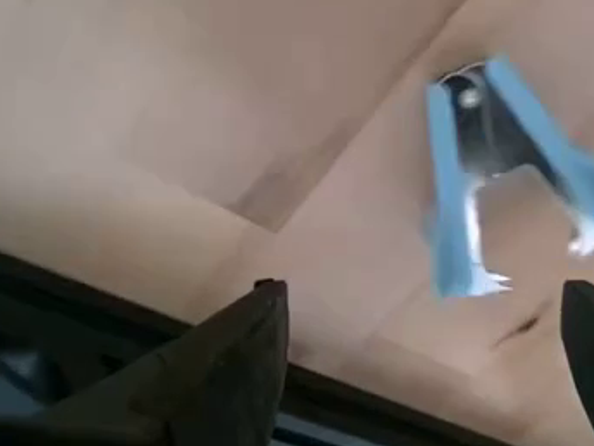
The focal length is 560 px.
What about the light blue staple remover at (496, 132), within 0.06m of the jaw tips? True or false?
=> true
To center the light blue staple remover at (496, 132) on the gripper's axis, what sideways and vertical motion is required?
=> right: 0.014m and up: 0.031m
